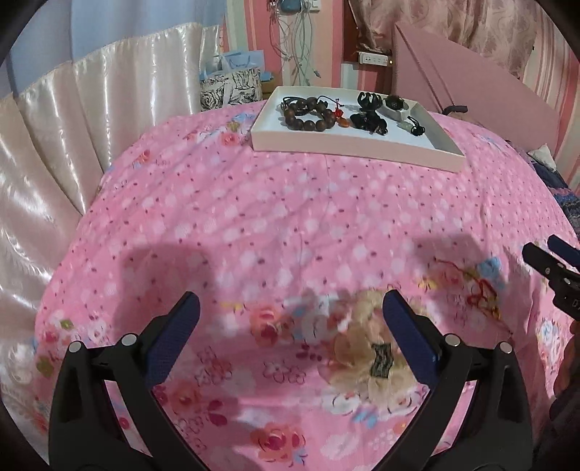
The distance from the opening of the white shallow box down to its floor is 0.032 metres.
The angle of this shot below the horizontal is 53°.
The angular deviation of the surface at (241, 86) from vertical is 18°.
